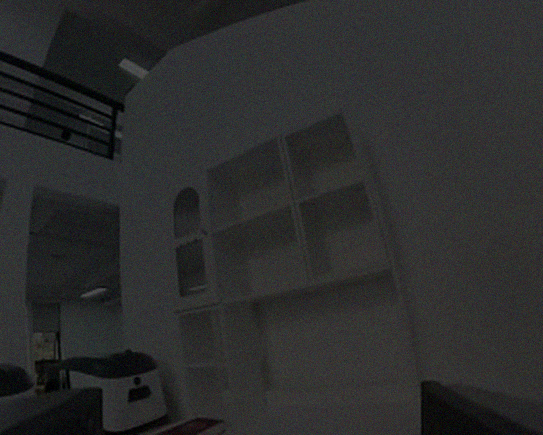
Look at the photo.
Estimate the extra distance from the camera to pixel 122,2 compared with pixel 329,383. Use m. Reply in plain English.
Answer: The front-to-back separation from pixel 329,383 back to pixel 122,2 is 2.05 meters.
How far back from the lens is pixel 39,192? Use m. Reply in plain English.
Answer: The camera's distance to pixel 39,192 comes out to 1.92 meters.
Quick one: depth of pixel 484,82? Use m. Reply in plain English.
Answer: Pixel 484,82 has a depth from the camera of 1.05 meters.
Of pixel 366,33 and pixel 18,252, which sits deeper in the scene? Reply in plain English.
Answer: Checking pixel 366,33 against pixel 18,252, the farther from the camera turns out to be pixel 18,252.
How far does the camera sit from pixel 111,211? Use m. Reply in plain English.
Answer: From the lens, pixel 111,211 is about 2.53 meters away.
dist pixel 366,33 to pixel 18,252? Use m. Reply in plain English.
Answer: A string stretched from pixel 366,33 to pixel 18,252 would measure 2.55 meters.
